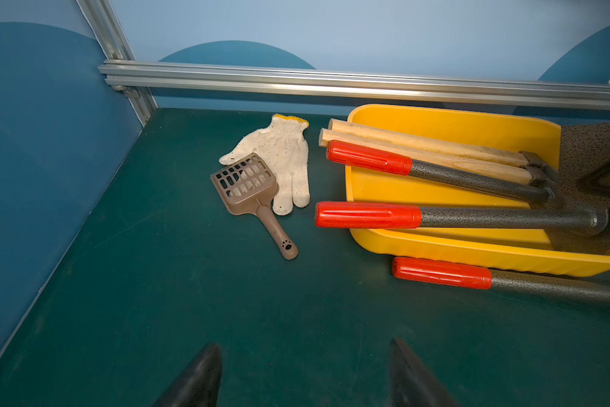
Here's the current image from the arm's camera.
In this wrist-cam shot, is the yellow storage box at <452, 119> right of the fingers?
Yes
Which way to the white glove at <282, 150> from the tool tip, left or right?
Left
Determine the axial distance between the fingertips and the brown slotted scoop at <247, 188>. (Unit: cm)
27 centimeters
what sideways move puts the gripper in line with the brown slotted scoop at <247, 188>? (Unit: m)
0.08 meters to the left
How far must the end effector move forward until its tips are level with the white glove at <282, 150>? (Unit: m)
0.36 meters
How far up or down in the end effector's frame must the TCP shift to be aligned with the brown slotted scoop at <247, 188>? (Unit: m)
0.06 meters down
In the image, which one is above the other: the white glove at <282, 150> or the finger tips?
The white glove at <282, 150>
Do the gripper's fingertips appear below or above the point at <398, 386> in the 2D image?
Above
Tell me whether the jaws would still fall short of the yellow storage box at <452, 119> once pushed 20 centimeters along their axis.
Yes
